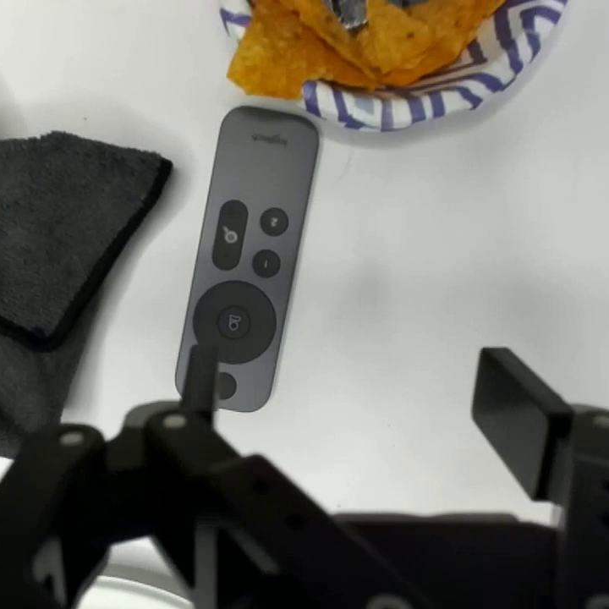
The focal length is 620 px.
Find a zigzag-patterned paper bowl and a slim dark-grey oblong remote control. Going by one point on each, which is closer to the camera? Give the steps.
Zigzag-patterned paper bowl: at (398, 108), depth ≈ 25.4 cm
Slim dark-grey oblong remote control: at (249, 253), depth ≈ 29.4 cm
Comparison: 25.4 < 29.4
Closer: zigzag-patterned paper bowl
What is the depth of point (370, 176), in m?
0.29
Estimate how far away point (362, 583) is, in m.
0.07
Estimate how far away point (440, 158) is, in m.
0.29
